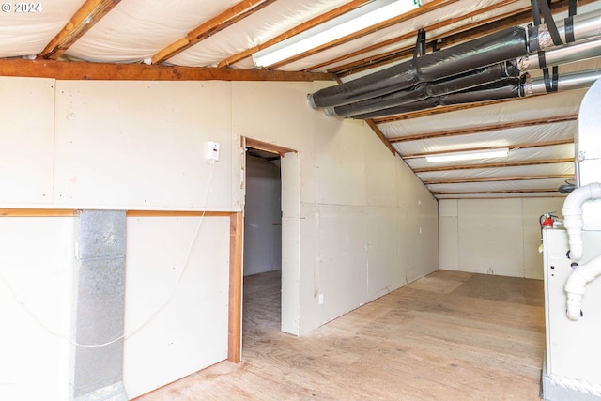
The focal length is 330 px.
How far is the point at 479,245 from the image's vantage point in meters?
7.84

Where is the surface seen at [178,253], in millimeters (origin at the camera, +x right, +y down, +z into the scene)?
(-935, 404, 2539)

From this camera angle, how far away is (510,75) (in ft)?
8.71

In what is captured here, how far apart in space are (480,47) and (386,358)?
2.66 m

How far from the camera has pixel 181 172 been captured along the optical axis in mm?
2514

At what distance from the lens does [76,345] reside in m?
2.00

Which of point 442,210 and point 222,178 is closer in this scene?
point 222,178

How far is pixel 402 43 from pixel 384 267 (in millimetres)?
3559

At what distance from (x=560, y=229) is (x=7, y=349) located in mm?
3634

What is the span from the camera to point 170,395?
2328 mm

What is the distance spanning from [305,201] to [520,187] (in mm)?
5237

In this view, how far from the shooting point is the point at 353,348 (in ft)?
10.5

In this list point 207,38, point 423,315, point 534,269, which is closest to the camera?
point 207,38

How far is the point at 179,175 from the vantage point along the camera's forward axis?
2502mm

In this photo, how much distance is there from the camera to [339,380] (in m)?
2.59

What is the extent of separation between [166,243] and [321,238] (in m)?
1.91

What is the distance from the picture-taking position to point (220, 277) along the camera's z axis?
2.83 metres

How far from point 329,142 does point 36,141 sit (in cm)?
294

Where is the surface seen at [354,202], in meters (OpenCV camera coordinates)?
(0.75, 0.03, 4.60)

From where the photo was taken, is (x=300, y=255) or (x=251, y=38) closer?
(x=251, y=38)

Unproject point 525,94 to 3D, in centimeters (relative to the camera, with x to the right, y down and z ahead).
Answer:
(210, -99, 308)

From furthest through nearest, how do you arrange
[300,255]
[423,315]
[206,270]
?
[423,315] > [300,255] > [206,270]

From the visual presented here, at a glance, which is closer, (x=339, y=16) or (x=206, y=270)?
(x=339, y=16)
